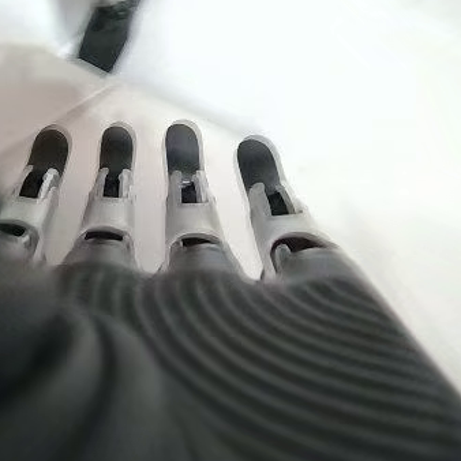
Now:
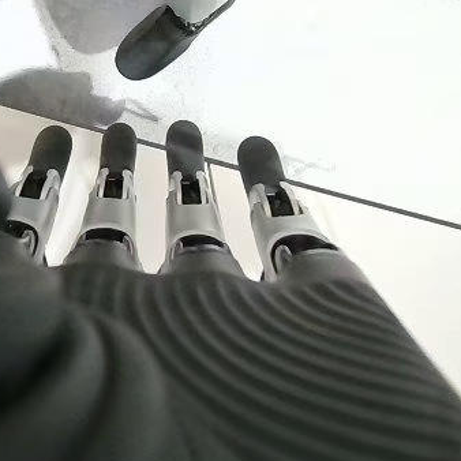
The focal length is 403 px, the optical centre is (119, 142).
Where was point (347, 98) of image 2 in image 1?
[261, 77]
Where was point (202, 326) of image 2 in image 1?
on the gripper
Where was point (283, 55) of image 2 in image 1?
[210, 22]
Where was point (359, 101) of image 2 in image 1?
[271, 82]
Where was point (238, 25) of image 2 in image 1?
out of view
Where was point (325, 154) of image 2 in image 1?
[232, 128]
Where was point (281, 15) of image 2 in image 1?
out of view
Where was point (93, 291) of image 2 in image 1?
on the gripper
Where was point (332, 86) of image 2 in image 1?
[249, 62]
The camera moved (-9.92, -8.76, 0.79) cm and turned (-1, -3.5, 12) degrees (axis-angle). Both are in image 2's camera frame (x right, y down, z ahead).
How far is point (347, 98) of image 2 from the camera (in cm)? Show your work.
Match in image 1: (261, 77)
Lens distortion: small
Corrected for the turn = (261, 77) rotated by (1, 3.5, -12) degrees = (272, 37)
Parallax in x = 272 - 347 = -75 px
Pixels from centre = 272 - 119 = 153 px
Depth = (focal length × move right - pixels from centre × move ahead) / parallax = (403 × (-9.92) - 153 × 0.79) / (-75) = (-3997.76 - 120.87) / (-75) = -4118.63 / (-75) = 54.9 cm
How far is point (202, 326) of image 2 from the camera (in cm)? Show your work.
Match in image 1: it moves with the camera, so can't triangulate
Estimated depth ≈ 6.2 cm
